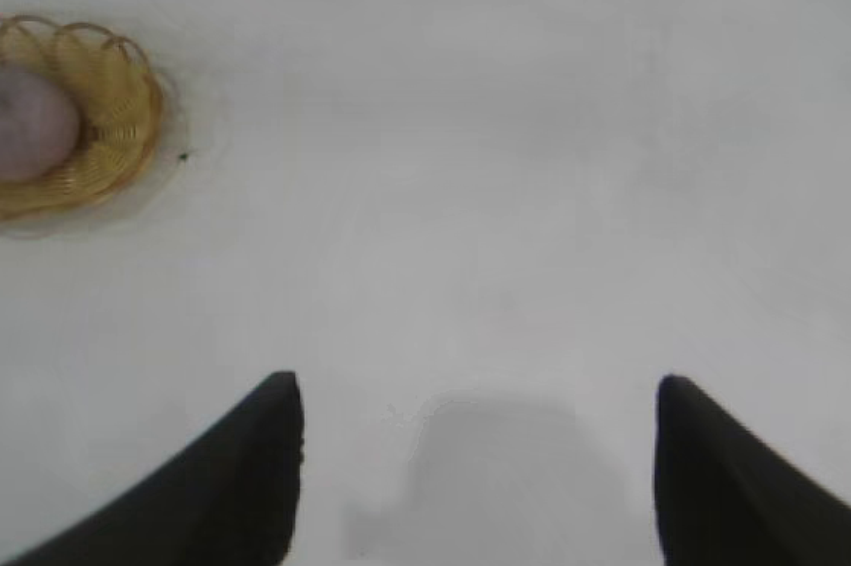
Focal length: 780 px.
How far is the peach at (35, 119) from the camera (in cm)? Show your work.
Physical size ≈ 5.7 cm
Edge pixels: (35, 75), (35, 177)
Size in pixels = 177 − 75 = 102 px
Depth = focal length × physical size / size in pixels = 780 × 5.7 / 102 = 43.6 cm
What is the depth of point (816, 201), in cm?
45.6
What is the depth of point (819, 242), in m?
0.450
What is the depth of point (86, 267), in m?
0.444
